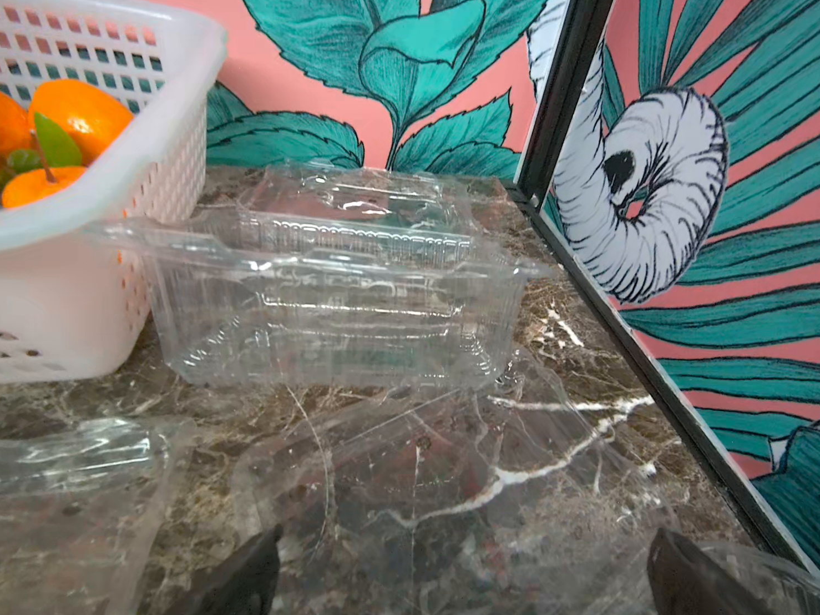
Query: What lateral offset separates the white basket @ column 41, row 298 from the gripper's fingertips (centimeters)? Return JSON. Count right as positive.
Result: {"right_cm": -15.7}
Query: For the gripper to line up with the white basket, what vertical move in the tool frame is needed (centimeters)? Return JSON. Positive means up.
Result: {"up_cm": 3.8}
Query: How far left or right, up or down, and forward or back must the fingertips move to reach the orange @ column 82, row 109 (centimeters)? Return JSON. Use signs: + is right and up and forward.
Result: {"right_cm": -24.8, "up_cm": 10.3, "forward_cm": 21.1}
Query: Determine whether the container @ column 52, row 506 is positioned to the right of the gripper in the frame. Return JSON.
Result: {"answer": false}
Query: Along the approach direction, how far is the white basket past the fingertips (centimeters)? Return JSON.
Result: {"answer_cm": 6.5}
